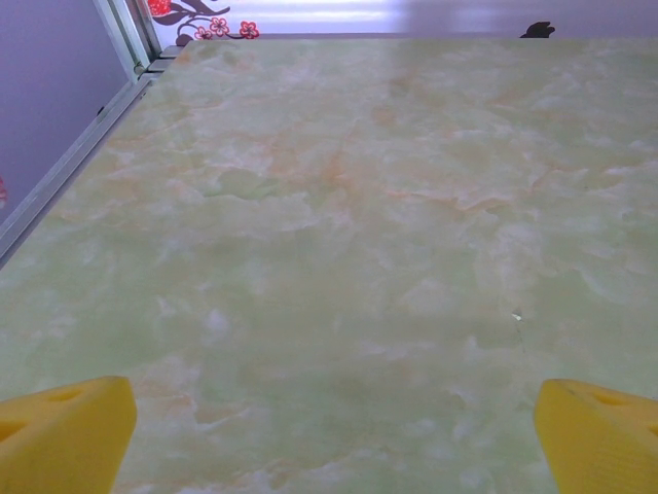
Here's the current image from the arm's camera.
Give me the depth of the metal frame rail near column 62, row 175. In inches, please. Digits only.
12.0
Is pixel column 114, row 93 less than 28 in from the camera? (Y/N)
Y
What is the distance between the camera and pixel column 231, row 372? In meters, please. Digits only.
0.175
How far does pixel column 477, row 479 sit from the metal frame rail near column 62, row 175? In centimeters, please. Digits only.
33.3
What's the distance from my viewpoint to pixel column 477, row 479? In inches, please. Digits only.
5.6
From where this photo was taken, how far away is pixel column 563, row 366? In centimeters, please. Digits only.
16.7
